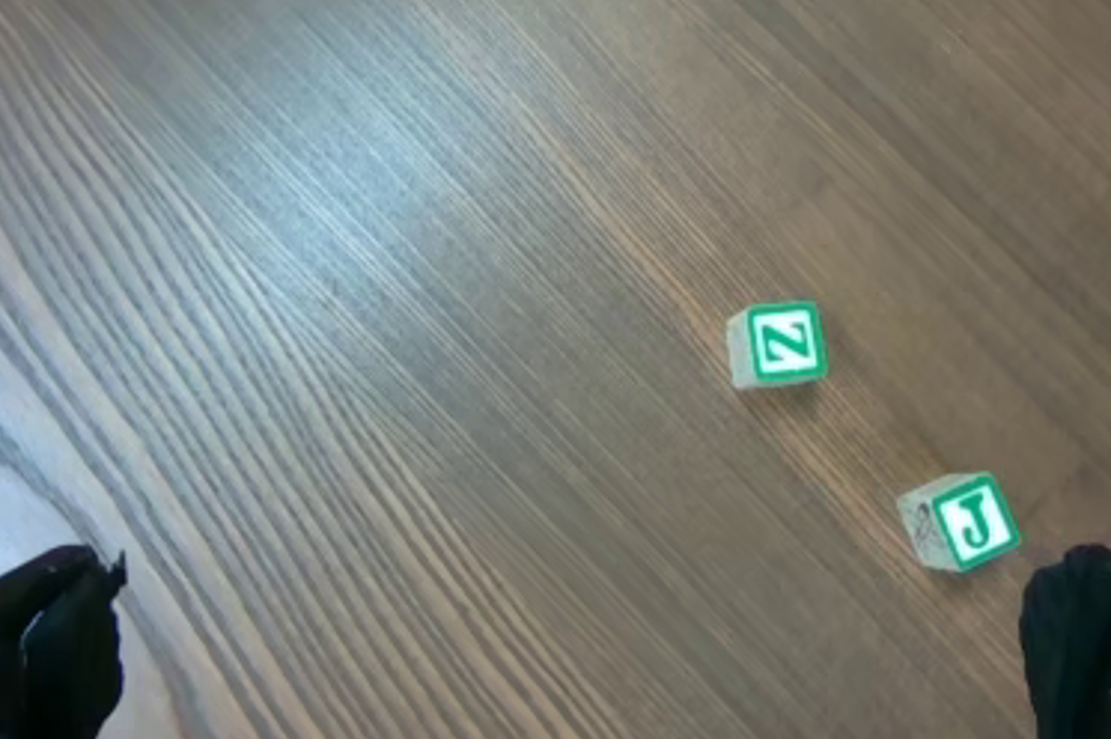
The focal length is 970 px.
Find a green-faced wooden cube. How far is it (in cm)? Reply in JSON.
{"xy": [778, 347], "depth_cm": 38.2}
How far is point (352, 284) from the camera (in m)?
0.40
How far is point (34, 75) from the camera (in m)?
0.40
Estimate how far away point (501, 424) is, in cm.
39.2
